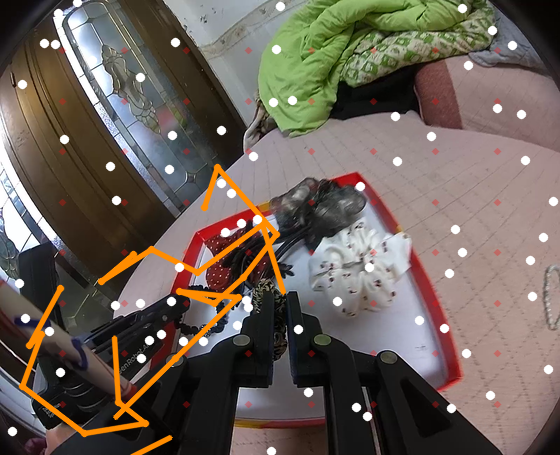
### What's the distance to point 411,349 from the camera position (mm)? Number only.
120

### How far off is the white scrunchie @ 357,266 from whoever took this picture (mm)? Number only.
162

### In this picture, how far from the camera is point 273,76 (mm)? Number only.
518

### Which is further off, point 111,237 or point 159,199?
point 159,199

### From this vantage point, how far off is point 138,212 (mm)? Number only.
736

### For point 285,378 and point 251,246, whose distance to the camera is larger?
point 251,246

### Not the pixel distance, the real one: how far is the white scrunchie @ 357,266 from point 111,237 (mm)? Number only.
869

